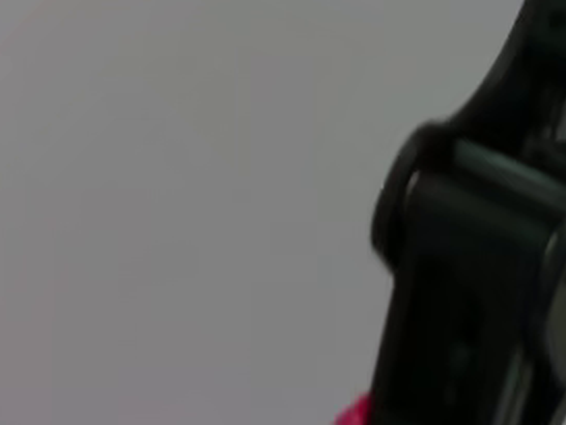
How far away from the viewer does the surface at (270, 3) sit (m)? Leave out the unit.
0.480
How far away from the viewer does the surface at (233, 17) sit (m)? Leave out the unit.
0.470
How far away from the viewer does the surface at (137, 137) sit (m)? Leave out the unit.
0.441
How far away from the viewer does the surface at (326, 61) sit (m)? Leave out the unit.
0.488
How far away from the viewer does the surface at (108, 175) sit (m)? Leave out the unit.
0.433
